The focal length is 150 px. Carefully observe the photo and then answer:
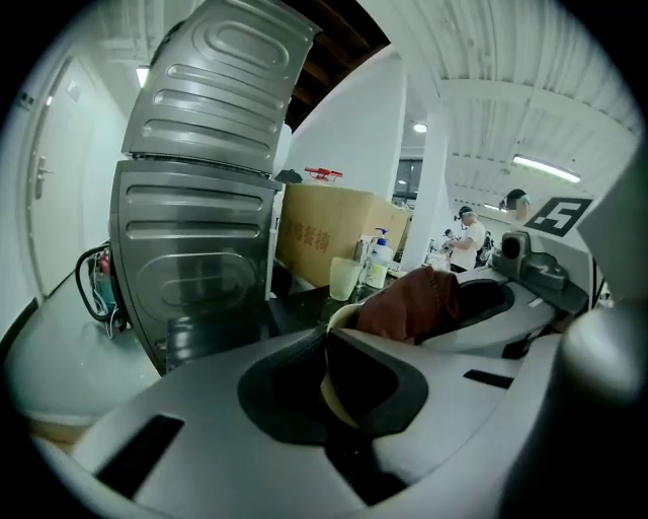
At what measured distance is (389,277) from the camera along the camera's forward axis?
2.226ft

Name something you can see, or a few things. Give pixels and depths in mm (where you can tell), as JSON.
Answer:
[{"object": "bowl", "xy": [336, 390]}, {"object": "cloth", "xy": [415, 299], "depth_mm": 96}]

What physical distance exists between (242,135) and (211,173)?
156 mm

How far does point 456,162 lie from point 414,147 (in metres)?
1.632

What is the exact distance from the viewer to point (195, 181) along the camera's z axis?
32.8cm

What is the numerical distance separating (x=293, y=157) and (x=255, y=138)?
61.67 inches

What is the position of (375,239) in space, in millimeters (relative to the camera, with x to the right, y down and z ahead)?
(171, -60, 505)

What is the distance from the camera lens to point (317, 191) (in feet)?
2.136

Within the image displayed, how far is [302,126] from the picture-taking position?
155.3 cm

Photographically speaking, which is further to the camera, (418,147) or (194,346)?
(418,147)

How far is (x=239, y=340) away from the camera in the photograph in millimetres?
211

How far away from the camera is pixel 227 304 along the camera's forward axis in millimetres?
511

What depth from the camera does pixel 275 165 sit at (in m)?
0.495

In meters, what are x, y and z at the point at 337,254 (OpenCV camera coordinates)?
(0.051, -0.009, 0.608)

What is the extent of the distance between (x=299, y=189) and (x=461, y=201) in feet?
18.641

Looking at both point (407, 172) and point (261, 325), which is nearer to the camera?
point (261, 325)

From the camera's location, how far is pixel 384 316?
0.102 meters

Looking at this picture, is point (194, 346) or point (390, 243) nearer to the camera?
point (194, 346)
